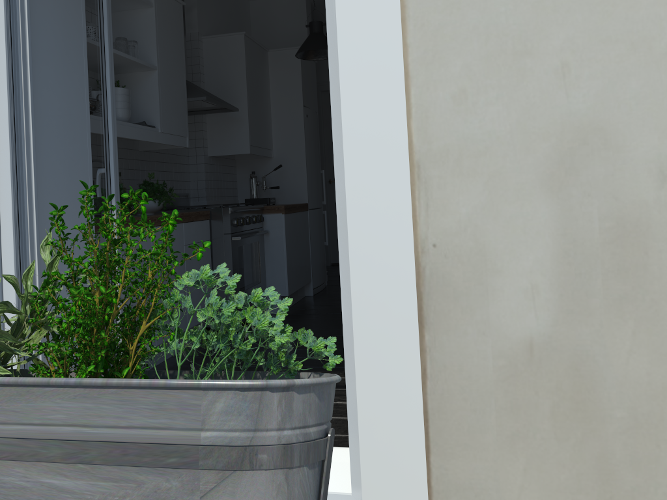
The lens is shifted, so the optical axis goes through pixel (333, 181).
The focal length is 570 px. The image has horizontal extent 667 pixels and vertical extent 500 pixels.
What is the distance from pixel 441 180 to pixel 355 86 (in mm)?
356

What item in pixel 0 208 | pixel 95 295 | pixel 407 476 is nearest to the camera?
pixel 95 295

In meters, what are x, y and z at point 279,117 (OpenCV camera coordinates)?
(-0.52, -0.62, 5.50)

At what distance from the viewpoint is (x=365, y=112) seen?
61.1 inches

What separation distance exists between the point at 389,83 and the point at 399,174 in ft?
0.81

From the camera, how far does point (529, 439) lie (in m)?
1.37

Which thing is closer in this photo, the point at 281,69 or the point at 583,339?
the point at 583,339

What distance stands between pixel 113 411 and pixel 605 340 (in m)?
1.18

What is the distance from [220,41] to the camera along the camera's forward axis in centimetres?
494

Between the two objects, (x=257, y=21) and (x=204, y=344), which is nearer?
(x=204, y=344)

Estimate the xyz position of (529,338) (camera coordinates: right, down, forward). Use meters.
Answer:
(0.47, 0.38, 1.37)

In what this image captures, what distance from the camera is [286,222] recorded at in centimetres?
473

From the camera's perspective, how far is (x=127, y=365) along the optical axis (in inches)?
24.8

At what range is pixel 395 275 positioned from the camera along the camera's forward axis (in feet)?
5.02

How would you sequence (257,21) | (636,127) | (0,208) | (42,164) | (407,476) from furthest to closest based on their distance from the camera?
(42,164) → (257,21) → (0,208) → (407,476) → (636,127)

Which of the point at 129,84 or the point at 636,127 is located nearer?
the point at 636,127

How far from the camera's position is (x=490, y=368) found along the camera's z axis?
139 cm

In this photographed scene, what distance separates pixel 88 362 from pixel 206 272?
0.14 m

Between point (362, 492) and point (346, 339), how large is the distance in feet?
1.31

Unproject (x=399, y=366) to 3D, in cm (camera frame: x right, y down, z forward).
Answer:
(18, 49, 152)

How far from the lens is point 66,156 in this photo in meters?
10.6

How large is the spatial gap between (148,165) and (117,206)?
5.92 feet

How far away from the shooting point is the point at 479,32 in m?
1.40
